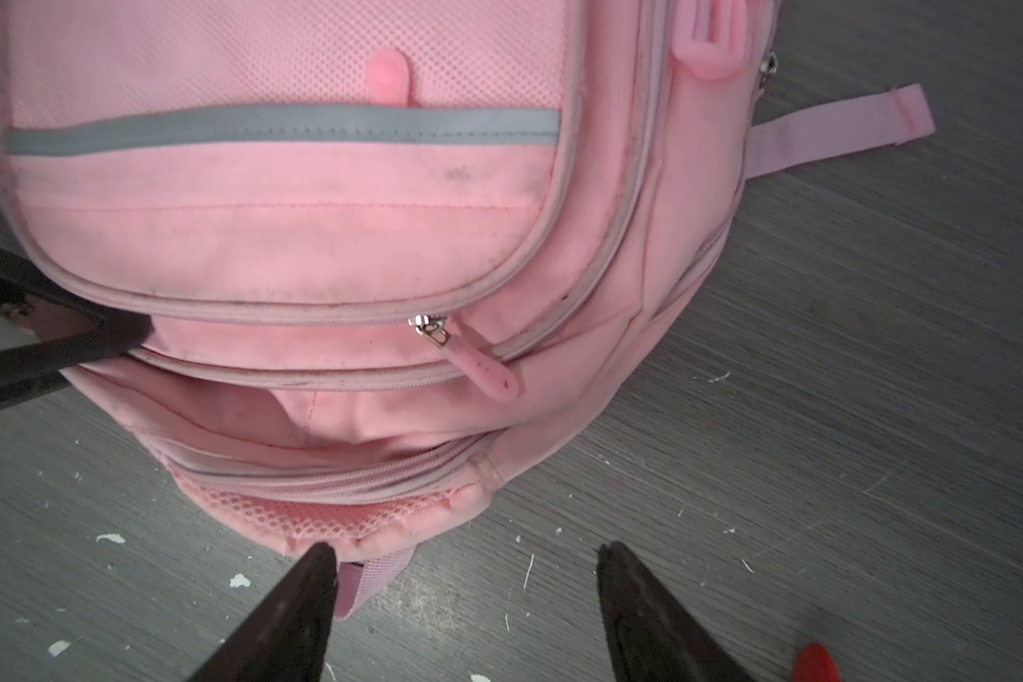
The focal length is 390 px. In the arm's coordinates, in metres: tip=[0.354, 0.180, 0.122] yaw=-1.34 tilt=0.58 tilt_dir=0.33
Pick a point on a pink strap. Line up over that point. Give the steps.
Pink strap: at (880, 119)
Going straight down, the gripper lands at: (503, 468)
Offset right in the image ~ 0.198 m
Offset up in the image ~ 0.173 m
Image right, in the arm's axes = (cos(yaw), sin(yaw)) = (cos(-1.34), sin(-1.34)) = (0.229, -0.973)
Image up, in the arm's axes = (-sin(yaw), cos(yaw)) = (0.973, 0.229)
Move = offset right * image right + offset up * image up = 0.198 * (0.229, -0.973) + 0.173 * (0.973, 0.229) = (0.214, -0.153) m
New position = tip + move = (0.354, 0.180) + (0.214, -0.153) = (0.568, 0.027) m
Length of the move = sqrt(0.214**2 + (-0.153)**2) = 0.263 m
Lined up to begin with (within 0.02 m)? 0.263 >= 0.02, so no
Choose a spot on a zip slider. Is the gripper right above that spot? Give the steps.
Zip slider: at (485, 371)
Going straight down, the gripper lands at: (503, 468)
Offset right in the image ~ -0.006 m
Offset up in the image ~ 0.045 m
Image right, in the arm's axes = (cos(yaw), sin(yaw)) = (cos(-1.34), sin(-1.34)) = (0.229, -0.973)
Image up, in the arm's axes = (-sin(yaw), cos(yaw)) = (0.973, 0.229)
Move = offset right * image right + offset up * image up = -0.006 * (0.229, -0.973) + 0.045 * (0.973, 0.229) = (0.042, 0.016) m
New position = tip + move = (0.354, 0.180) + (0.042, 0.016) = (0.396, 0.196) m
Length of the move = sqrt(0.042**2 + 0.016**2) = 0.045 m
Lined up (within 0.02 m)? 0.045 >= 0.02, so no
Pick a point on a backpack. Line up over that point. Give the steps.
Backpack: at (404, 201)
Going straight down, the gripper lands at: (503, 468)
Offset right in the image ~ -0.028 m
Offset up in the image ~ 0.089 m
Image right, in the arm's axes = (cos(yaw), sin(yaw)) = (cos(-1.34), sin(-1.34)) = (0.229, -0.973)
Image up, in the arm's axes = (-sin(yaw), cos(yaw)) = (0.973, 0.229)
Move = offset right * image right + offset up * image up = -0.028 * (0.229, -0.973) + 0.089 * (0.973, 0.229) = (0.080, 0.048) m
New position = tip + move = (0.354, 0.180) + (0.080, 0.048) = (0.434, 0.228) m
Length of the move = sqrt(0.080**2 + 0.048**2) = 0.093 m
Lined up to begin with (within 0.02 m)? 0.093 >= 0.02, so no
